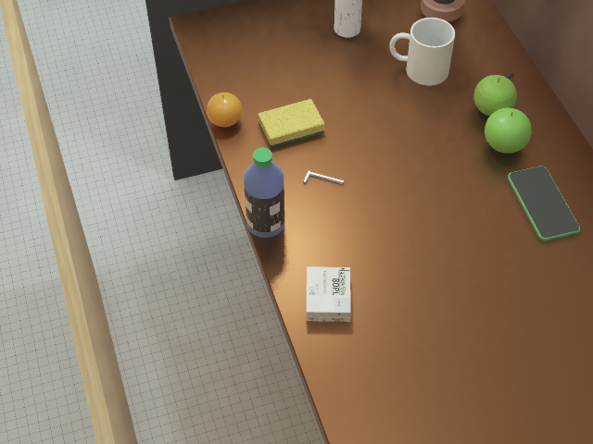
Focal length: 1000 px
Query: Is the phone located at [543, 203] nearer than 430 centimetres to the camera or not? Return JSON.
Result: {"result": true}
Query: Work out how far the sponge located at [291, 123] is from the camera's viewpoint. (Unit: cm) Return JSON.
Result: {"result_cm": 182}
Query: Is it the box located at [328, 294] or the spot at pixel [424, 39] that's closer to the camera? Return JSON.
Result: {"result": "box located at [328, 294]"}
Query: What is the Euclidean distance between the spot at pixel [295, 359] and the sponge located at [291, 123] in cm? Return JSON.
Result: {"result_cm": 47}
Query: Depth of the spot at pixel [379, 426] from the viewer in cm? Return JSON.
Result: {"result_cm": 148}
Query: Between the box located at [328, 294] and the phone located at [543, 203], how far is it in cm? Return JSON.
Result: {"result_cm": 43}
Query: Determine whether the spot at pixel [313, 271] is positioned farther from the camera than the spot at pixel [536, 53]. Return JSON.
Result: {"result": false}
